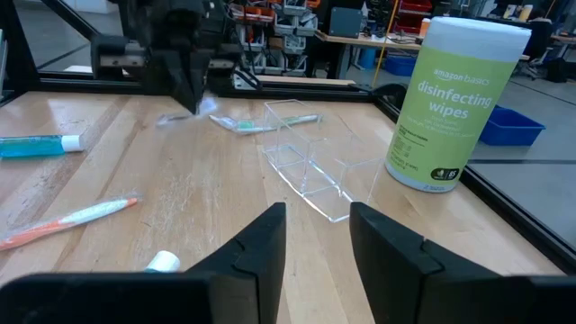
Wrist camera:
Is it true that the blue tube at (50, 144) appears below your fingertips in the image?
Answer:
no
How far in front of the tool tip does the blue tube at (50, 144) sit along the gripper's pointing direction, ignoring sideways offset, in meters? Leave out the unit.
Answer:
0.266
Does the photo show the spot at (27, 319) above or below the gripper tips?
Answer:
below
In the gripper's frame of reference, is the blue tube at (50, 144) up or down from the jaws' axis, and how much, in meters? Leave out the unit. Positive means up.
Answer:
-0.054
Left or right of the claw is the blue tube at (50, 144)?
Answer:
left
